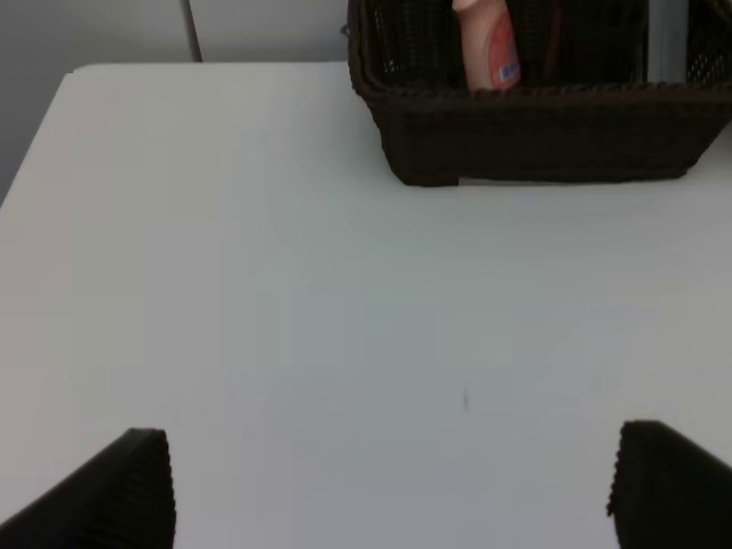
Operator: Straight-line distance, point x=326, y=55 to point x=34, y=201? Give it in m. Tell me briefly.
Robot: The direct distance between point x=326, y=55 and point x=34, y=201 works out to 0.309m.
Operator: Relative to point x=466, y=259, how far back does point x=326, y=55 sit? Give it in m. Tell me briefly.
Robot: The additional distance from the camera to point x=326, y=55, beyond point x=466, y=259, is 0.194m.
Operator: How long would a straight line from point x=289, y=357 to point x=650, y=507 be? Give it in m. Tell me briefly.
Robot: The straight-line distance between point x=289, y=357 and point x=650, y=507 is 0.349m.
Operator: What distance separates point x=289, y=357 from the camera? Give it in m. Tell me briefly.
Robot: The z-distance from the camera to point x=289, y=357 is 0.444m.
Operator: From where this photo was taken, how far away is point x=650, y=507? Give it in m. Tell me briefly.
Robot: The distance between the lens and point x=650, y=507 is 0.108m.
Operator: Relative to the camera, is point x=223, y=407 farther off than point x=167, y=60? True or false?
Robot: false
